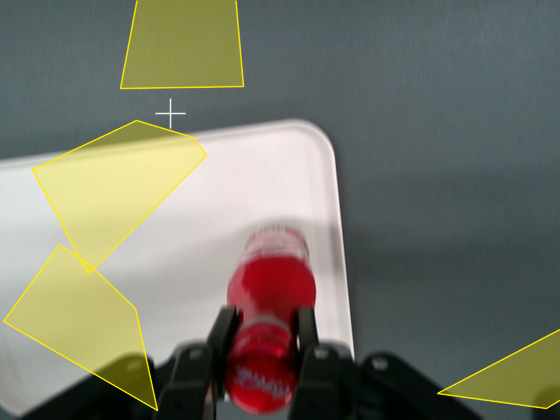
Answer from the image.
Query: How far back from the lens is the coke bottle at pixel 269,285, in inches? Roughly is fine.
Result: 6 inches
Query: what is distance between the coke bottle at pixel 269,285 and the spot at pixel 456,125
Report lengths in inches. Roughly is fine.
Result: 9 inches
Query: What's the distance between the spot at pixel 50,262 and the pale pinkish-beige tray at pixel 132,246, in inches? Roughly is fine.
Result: 3 inches
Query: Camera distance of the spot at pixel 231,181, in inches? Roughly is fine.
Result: 12 inches
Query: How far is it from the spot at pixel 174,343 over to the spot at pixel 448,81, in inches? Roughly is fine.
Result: 14 inches
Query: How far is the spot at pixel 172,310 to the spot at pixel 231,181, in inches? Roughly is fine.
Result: 6 inches
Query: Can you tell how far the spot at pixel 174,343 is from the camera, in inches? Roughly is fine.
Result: 14 inches
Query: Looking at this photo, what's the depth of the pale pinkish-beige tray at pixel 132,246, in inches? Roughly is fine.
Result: 13 inches
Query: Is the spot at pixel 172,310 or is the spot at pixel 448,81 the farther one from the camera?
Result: the spot at pixel 172,310
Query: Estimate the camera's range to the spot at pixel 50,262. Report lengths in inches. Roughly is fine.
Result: 13 inches
